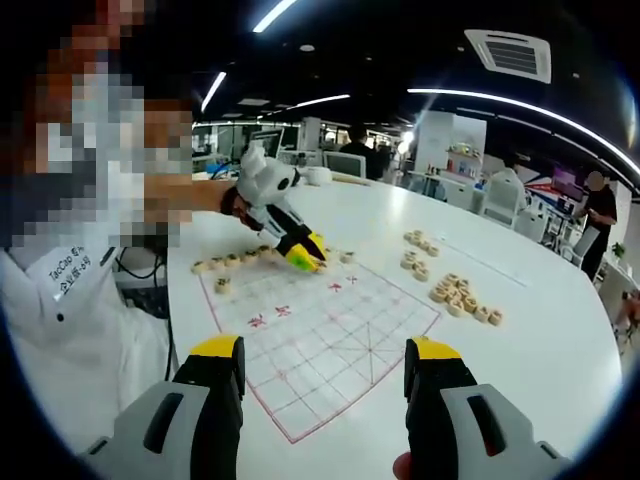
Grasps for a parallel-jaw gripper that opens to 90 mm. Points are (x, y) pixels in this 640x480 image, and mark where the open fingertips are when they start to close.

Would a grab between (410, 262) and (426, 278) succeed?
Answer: No

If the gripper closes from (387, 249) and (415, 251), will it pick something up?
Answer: No

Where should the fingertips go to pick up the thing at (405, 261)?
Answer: [[392, 265], [430, 266]]

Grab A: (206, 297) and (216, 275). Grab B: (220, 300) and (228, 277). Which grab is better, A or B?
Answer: B

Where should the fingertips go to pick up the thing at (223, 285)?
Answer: [[212, 288], [235, 287]]

